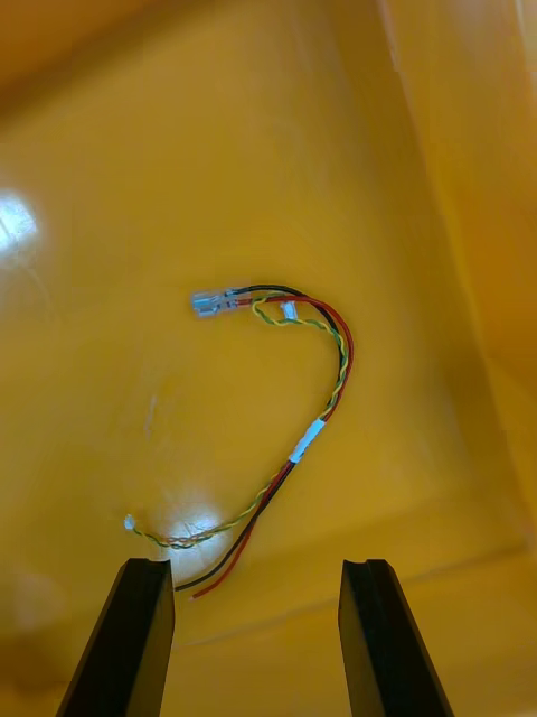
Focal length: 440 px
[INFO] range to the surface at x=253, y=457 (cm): 20.1
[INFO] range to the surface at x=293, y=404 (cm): 19.2
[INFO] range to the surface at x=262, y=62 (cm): 14.9
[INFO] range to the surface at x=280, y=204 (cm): 16.4
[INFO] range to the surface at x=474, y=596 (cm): 20.9
